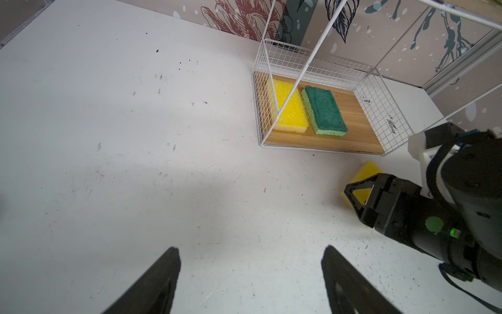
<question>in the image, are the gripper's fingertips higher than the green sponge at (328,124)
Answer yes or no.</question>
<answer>No</answer>
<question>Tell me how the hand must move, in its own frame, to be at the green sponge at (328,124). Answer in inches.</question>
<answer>right 6.4 / down 1.0 / forward 11.0</answer>
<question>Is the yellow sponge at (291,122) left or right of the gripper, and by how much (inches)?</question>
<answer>right 3.3</answer>
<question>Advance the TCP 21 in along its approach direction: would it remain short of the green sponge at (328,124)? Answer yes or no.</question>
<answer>No</answer>
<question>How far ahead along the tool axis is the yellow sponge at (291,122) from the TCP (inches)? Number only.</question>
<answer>10.3</answer>
